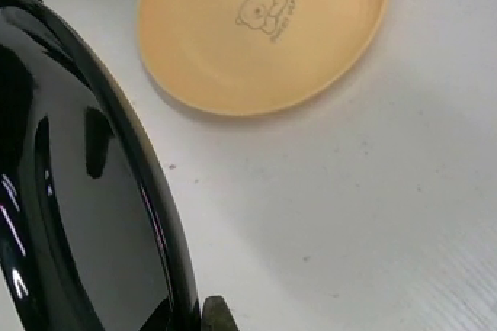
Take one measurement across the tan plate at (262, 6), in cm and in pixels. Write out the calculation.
Actual size ≈ 19.5 cm
Edges: (140, 2), (385, 2)
Size in pixels = 385 − 140 = 245 px
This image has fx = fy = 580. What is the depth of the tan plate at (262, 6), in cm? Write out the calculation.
Distance from the camera = focal length × actual size / size in pixels = 580 × 19.5 / 245 = 46.2 cm
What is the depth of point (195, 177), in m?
0.443
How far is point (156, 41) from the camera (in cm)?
46.8
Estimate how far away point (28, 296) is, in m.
0.233
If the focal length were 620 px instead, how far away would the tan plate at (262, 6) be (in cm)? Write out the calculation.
Distance from the camera = focal length × actual size / size in pixels = 620 × 19.5 / 245 = 49.3 cm
